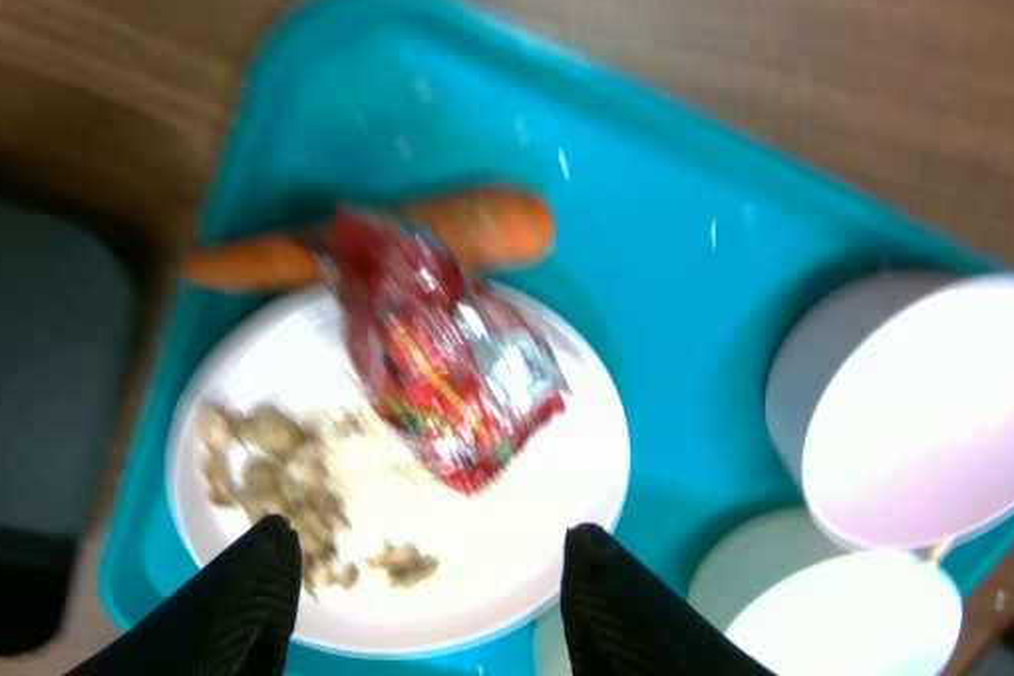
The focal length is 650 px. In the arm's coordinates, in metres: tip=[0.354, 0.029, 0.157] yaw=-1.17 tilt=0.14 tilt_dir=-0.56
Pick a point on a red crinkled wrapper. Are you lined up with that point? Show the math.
Red crinkled wrapper: at (442, 348)
Where the gripper would land: (392, 310)
Gap right in the image ≈ 0.016 m
Gap up in the image ≈ -0.012 m
Image right, in the arm's axes = (cos(yaw), sin(yaw)) = (cos(-1.17), sin(-1.17)) = (0.390, -0.921)
Image up, in the arm's axes = (-sin(yaw), cos(yaw)) = (0.921, 0.390)
Move = gap right × image right + gap up × image up = 0.016 × (0.390, -0.921) + (-0.012) × (0.921, 0.390) = (-0.005, -0.019) m
Target = tip + move = (0.354, 0.029) + (-0.005, -0.019) = (0.349, 0.010) m
Distance to move = √((-0.005)² + (-0.019)²) = 0.01965 m
Lined up (within 0.02 m)? 0.01965 < 0.02, so yes
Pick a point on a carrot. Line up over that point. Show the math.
Carrot: at (490, 217)
Where the gripper would land: (392, 310)
Gap right in the image ≈ 0.034 m
Gap up in the image ≈ 0.019 m
Image right, in the arm's axes = (cos(yaw), sin(yaw)) = (cos(-1.17), sin(-1.17)) = (0.390, -0.921)
Image up, in the arm's axes = (-sin(yaw), cos(yaw)) = (0.921, 0.390)
Move = gap right × image right + gap up × image up = 0.034 × (0.390, -0.921) + 0.019 × (0.921, 0.390) = (0.031, -0.024) m
Target = tip + move = (0.354, 0.029) + (0.031, -0.024) = (0.385, 0.005) m
Distance to move = √(0.031² + (-0.024)²) = 0.039 m
Lined up before moving (within 0.02 m)? 0.039 ≥ 0.02, so no
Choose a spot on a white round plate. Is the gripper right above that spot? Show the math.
White round plate: at (587, 468)
Where the gripper would land: (392, 310)
Gap right in the image ≈ 0.086 m
Gap up in the image ≈ -0.094 m
Image right, in the arm's axes = (cos(yaw), sin(yaw)) = (cos(-1.17), sin(-1.17)) = (0.390, -0.921)
Image up, in the arm's axes = (-sin(yaw), cos(yaw)) = (0.921, 0.390)
Move = gap right × image right + gap up × image up = 0.086 × (0.390, -0.921) + (-0.094) × (0.921, 0.390) = (-0.053, -0.116) m
Target = tip + move = (0.354, 0.029) + (-0.053, -0.116) = (0.301, -0.087) m
Distance to move = √((-0.053)² + (-0.116)²) = 0.128 m
Lined up (within 0.02 m)? 0.128 ≥ 0.02, so no
